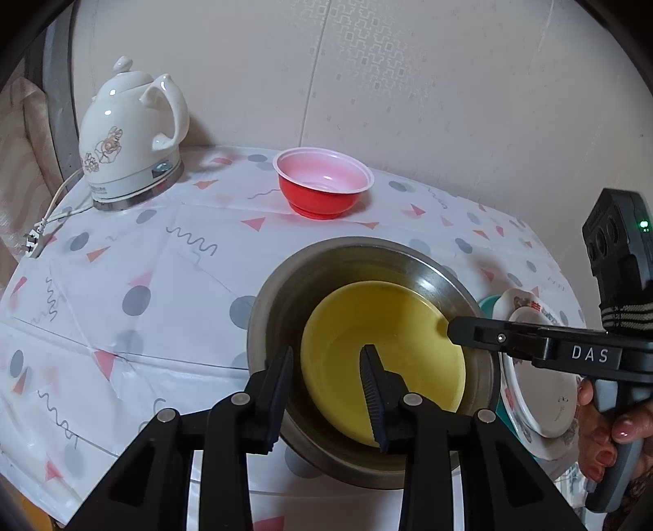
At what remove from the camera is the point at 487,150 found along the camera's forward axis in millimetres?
368

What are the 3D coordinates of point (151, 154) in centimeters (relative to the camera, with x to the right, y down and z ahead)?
(-20.3, -15.0, 21.1)

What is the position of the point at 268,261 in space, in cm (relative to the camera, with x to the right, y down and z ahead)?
(-5.1, -2.0, 22.2)

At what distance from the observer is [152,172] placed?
229mm

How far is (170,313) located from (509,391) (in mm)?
285

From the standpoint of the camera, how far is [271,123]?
1.087 feet

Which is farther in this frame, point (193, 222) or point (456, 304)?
point (193, 222)

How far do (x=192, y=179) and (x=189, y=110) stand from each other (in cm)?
13.7

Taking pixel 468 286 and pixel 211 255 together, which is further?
pixel 468 286

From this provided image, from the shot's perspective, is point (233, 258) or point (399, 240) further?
point (399, 240)

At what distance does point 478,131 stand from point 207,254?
1.610 ft

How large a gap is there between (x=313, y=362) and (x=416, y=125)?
1.340 ft

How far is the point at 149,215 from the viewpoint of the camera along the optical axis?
0.226 meters

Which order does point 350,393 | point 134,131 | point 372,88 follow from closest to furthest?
point 350,393 < point 134,131 < point 372,88

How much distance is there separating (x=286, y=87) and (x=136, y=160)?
0.775ft

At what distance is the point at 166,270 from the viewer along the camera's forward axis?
0.192 m

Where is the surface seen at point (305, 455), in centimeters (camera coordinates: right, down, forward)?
(-0.9, 7.8, 9.3)

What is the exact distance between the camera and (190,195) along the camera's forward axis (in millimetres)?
259

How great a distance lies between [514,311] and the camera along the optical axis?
205 mm

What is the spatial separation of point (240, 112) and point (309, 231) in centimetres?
24.5

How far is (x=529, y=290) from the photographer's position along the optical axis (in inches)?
11.43

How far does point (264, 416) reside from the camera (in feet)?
0.227

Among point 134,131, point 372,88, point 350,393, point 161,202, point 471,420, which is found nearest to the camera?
point 471,420
